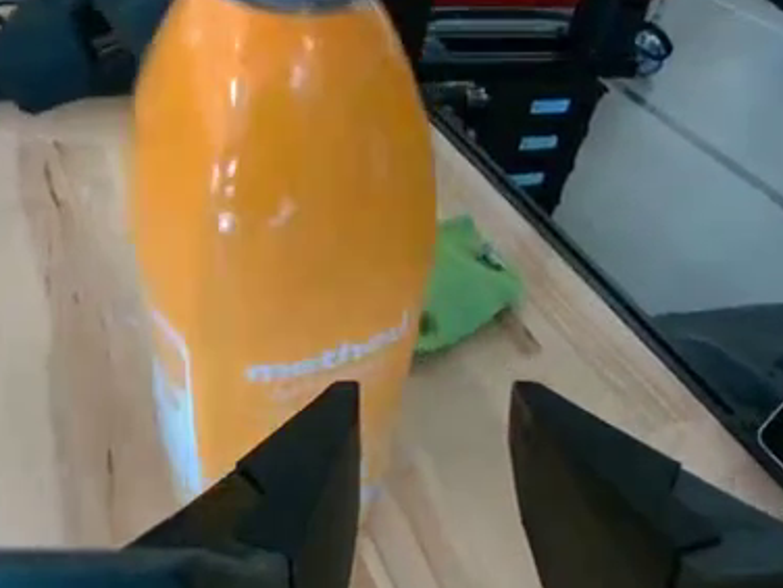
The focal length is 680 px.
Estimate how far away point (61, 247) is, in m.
0.359
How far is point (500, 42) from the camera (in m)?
0.654
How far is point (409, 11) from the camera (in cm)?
54.5
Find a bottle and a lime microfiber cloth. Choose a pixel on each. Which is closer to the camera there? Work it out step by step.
Bottle: at (282, 213), depth ≈ 13.8 cm
Lime microfiber cloth: at (473, 282), depth ≈ 37.6 cm
Depths: 13.8 < 37.6
Closer to the camera: bottle
